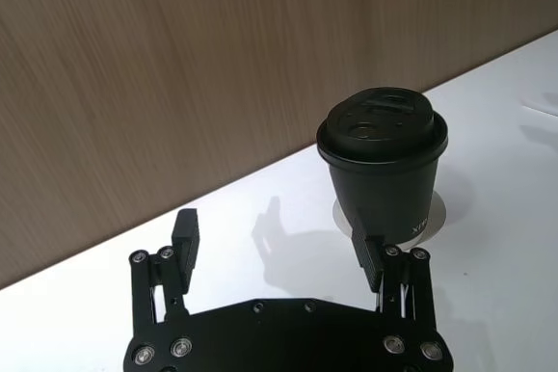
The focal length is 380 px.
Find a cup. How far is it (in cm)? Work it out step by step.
Position in the image: (382, 140)
Endpoints: (317, 146), (435, 175)
Size in the image = √((435 - 317)² + (175 - 146)²) = 122 px
True size ≈ 8.4 cm
Depth = focal length · true size / size in the image = 380 · 8.4 / 122 = 26.2 cm
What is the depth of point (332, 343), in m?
0.10
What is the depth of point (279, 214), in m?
0.38
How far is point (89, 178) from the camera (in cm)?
35.5
